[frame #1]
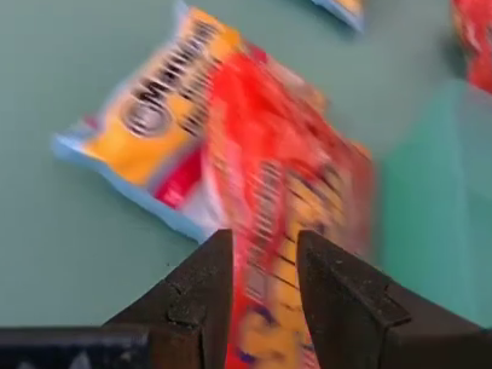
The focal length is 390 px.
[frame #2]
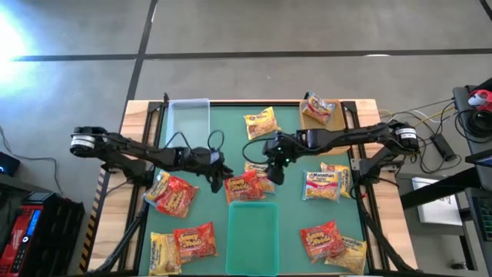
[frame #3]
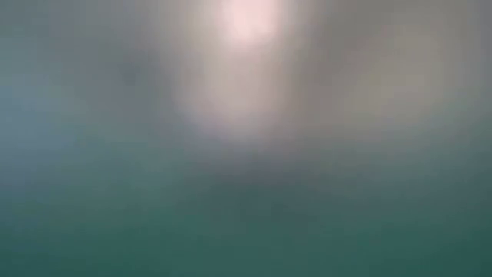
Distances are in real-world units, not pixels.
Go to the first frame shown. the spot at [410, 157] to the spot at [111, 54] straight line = 19.9 cm.
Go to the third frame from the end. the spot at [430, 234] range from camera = 19.4 cm.
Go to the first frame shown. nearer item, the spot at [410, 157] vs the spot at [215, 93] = The spot at [215, 93].
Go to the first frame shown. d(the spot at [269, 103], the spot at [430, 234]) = 10.2 cm.
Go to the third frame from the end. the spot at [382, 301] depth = 6.7 cm.
